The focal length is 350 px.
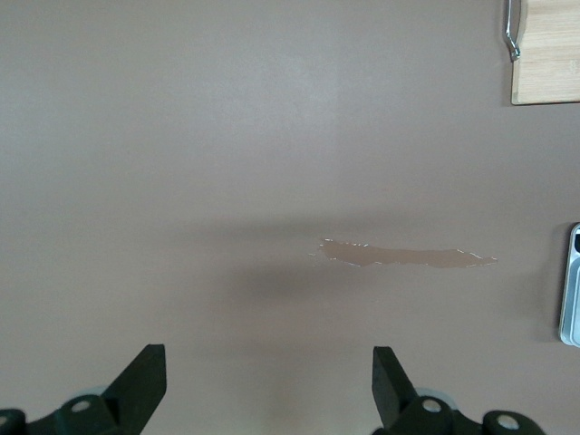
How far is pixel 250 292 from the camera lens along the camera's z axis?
0.572 m

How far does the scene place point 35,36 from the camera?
1.616 feet

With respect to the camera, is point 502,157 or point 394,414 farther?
point 502,157

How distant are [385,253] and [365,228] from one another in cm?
5.2

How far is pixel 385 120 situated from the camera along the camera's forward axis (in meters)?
0.514

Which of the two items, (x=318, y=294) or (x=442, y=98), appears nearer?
(x=442, y=98)

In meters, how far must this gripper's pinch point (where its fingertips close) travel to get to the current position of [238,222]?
0.395

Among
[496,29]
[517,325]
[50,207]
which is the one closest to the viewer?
[496,29]

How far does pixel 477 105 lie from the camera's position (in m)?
0.508

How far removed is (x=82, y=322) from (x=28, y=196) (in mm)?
221

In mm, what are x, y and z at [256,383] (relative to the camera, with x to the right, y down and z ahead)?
(-64, 282, 607)

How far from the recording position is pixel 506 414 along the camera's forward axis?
0.319 feet

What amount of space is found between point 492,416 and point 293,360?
0.533 m

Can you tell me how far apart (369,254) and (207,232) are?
0.846 feet

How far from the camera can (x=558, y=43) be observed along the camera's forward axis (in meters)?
0.487

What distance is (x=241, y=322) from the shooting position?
0.583 metres

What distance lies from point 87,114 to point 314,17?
35.8cm

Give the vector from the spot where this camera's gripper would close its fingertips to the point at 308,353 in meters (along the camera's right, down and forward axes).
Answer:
(0.037, 0.162, 0.430)

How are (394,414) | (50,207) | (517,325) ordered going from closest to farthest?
(394,414)
(50,207)
(517,325)

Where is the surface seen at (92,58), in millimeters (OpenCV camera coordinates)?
(-286, -233, 498)

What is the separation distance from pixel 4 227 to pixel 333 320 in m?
0.548

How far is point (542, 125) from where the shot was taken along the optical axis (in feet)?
1.685

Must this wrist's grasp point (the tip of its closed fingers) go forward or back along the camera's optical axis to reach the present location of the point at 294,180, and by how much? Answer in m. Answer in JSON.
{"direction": "forward", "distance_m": 0.369}

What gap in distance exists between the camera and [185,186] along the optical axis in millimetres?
536

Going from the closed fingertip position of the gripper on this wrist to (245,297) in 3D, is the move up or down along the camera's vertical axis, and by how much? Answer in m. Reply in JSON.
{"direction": "down", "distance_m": 0.062}

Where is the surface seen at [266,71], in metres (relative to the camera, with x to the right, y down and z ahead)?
(-0.037, -0.215, 0.500)

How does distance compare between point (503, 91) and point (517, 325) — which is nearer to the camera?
point (503, 91)
